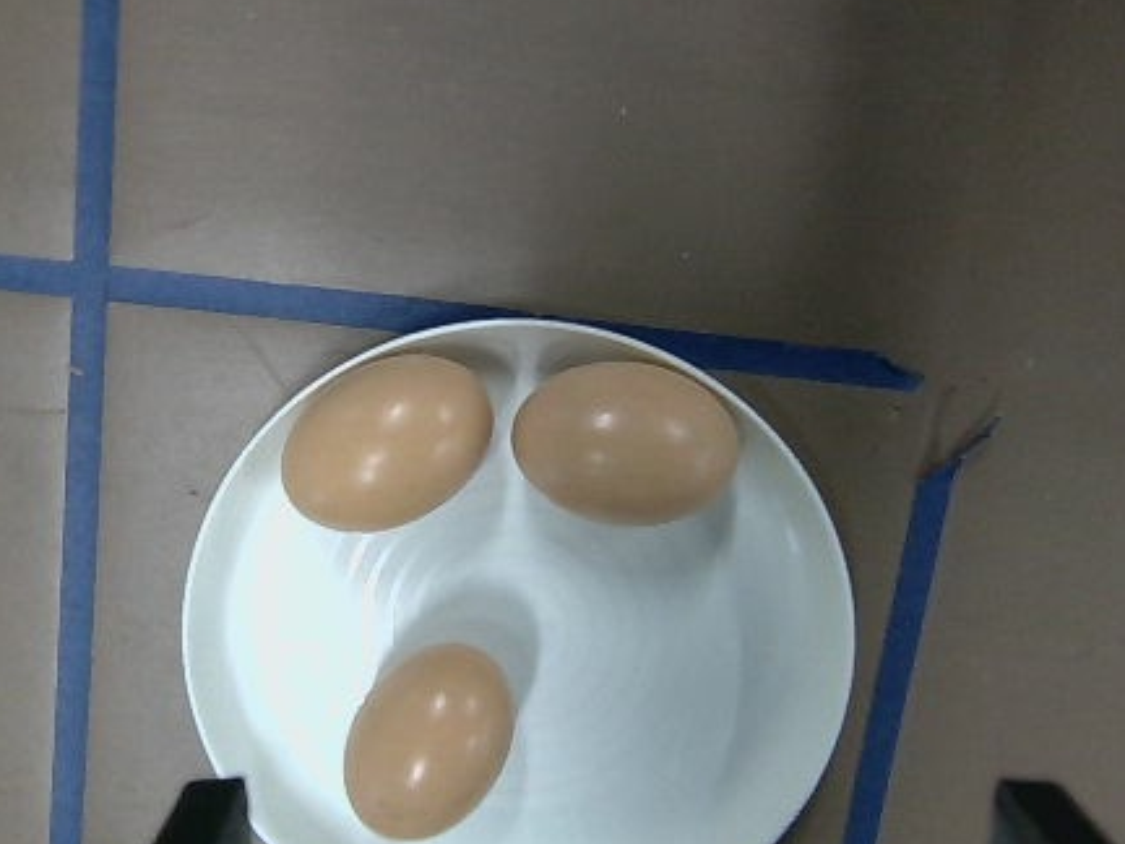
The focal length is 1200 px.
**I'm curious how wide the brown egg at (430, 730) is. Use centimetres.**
4.1 cm

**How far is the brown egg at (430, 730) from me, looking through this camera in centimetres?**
31.7 cm

